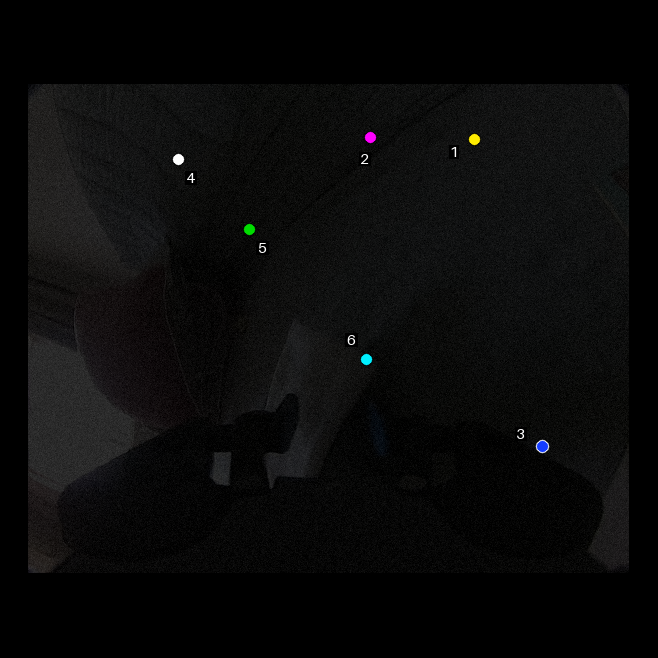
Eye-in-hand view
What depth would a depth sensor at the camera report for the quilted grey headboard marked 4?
Around 11.9 inches
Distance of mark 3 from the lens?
Around 3.3 inches
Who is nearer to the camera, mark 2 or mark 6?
Mark 6
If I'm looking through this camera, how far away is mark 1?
Around 5.3 inches
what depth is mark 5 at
Around 18.8 inches
